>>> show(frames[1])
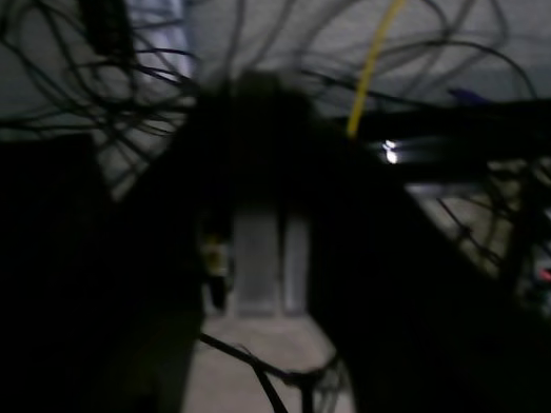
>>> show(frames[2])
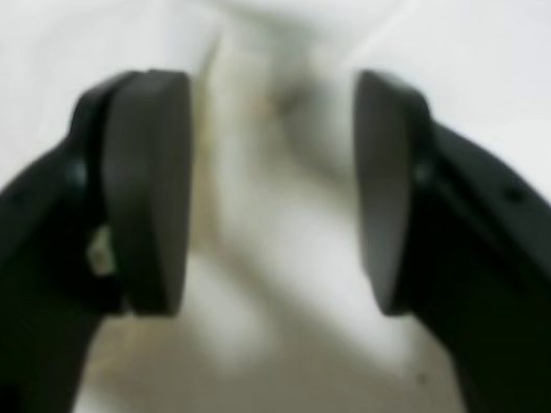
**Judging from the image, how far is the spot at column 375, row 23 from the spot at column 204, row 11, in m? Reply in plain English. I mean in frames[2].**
distance from the spot at column 375, row 23 to the spot at column 204, row 11 is roughly 0.049 m

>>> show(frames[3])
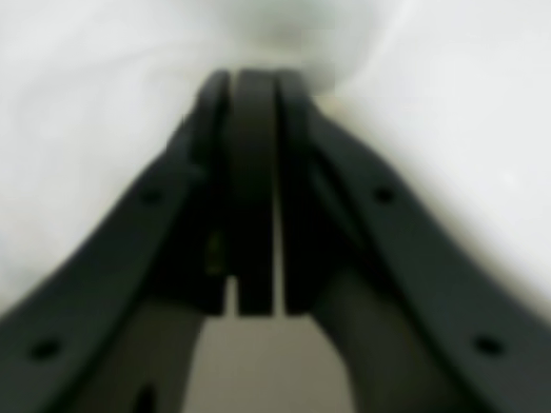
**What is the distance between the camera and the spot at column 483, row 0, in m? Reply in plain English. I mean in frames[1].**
The distance between the lens and the spot at column 483, row 0 is 0.613 m.

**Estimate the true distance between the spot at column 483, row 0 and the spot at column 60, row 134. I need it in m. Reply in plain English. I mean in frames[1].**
The vector from the spot at column 483, row 0 to the spot at column 60, row 134 has a length of 0.531 m.

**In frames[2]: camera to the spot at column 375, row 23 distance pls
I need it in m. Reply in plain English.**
The spot at column 375, row 23 is at a depth of 0.141 m.

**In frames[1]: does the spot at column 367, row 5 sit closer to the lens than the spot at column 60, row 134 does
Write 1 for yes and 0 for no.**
1

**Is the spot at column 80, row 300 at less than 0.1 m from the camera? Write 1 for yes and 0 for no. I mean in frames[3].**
1

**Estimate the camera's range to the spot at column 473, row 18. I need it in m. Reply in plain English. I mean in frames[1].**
The spot at column 473, row 18 sits 0.629 m from the camera.

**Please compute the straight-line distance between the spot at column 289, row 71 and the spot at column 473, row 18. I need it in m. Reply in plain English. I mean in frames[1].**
The Euclidean distance from the spot at column 289, row 71 to the spot at column 473, row 18 measures 0.216 m.

